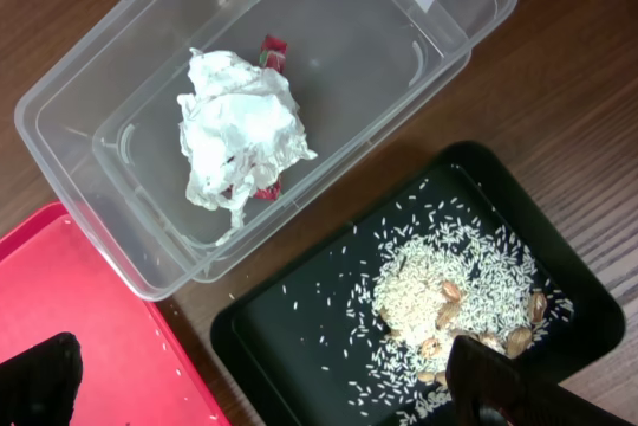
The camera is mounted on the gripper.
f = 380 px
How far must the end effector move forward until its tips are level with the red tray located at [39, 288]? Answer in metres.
0.246m along the approach axis.
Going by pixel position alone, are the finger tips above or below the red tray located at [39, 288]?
In the picture, the finger tips are below the red tray located at [39, 288].
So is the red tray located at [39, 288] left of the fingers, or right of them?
The answer is left.
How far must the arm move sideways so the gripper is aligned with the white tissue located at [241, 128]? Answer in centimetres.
2.0cm to the left, roughly.
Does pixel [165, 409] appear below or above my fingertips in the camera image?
Pixel [165, 409] appears below the fingertips in the camera image.
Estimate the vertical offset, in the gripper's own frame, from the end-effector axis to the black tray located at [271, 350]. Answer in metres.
Move the gripper 0.190m down.
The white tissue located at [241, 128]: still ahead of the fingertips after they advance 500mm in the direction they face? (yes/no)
No
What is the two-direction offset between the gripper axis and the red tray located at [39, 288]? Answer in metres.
Move 0.229m to the left and 0.160m down.
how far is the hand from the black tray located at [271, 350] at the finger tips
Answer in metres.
Around 0.271m, I'd say.
